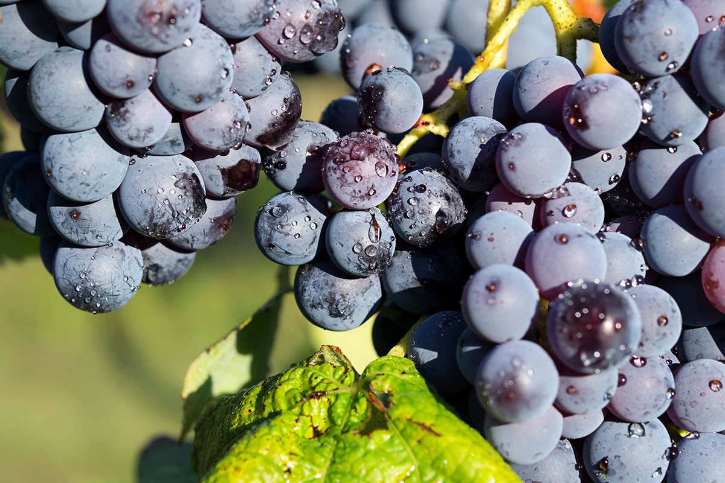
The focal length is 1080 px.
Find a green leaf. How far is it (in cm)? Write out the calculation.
Location: (231, 360)
Edges: (180, 439), (287, 282)
Apparent size = √((287 − 180)² + (439 − 282)²) = 190 px
Real size ≈ 3.9 cm
Depth = focal length × real size / apparent size = 1080 × 3.9 / 190 = 22.2 cm
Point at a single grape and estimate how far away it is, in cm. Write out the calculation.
Location: (593, 327)
Edges: (547, 334), (641, 319)
Apparent size = √((641 − 547)² + (334 − 319)²) = 95 px
Real size ≈ 1.4 cm
Depth = focal length × real size / apparent size = 1080 × 1.4 / 95 = 15.9 cm
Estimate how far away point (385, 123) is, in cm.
18.8
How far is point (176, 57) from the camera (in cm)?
16.3
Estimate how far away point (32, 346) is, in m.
0.274
